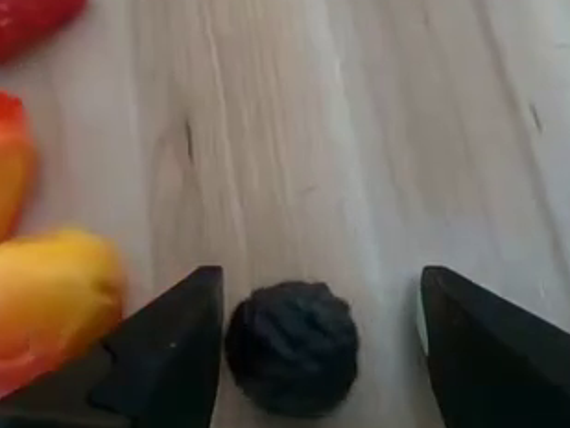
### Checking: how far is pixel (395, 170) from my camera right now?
4.7in

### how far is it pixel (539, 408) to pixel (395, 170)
2.4in

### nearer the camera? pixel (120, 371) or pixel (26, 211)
pixel (120, 371)

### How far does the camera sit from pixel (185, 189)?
4.8in

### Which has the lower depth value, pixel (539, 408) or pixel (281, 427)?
pixel (539, 408)

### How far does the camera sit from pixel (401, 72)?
4.9in

